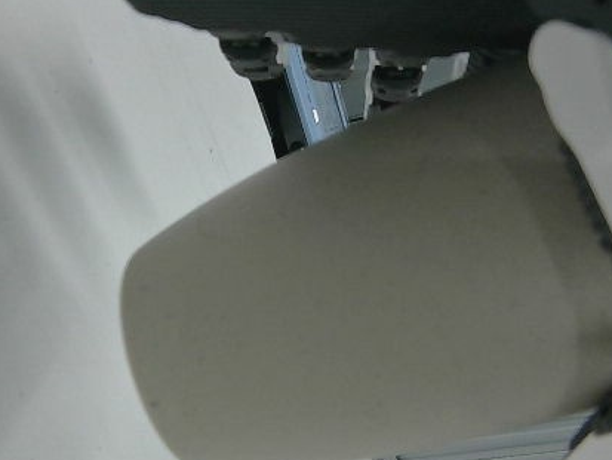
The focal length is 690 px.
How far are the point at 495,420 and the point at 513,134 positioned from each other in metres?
0.049

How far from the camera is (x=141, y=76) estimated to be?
357mm

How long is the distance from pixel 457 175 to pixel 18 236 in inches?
7.17

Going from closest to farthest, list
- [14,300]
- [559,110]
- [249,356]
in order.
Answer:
[559,110], [249,356], [14,300]

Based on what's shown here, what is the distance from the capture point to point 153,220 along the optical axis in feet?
1.118

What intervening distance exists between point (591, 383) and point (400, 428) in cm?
3.3

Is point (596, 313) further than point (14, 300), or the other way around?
point (14, 300)

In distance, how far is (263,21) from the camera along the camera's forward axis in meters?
0.092

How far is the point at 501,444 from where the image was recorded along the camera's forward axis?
66.2 centimetres

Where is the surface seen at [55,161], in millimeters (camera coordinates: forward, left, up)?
(270, 98, 27)

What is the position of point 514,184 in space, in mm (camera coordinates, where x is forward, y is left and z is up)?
(105, -32, 7)

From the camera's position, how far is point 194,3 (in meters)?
0.091

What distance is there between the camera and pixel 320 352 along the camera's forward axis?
0.119 metres

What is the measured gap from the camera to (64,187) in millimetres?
273

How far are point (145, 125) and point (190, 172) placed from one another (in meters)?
0.050

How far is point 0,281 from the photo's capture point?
0.229 metres

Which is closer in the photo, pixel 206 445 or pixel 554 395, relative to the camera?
pixel 554 395

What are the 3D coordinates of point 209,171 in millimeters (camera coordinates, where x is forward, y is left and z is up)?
(424, 59, 36)

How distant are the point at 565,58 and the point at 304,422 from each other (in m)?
0.079

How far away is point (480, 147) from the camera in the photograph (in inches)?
4.30

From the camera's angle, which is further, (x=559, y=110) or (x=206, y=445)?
(x=206, y=445)

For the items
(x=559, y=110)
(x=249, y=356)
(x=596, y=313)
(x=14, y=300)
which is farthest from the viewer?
(x=14, y=300)
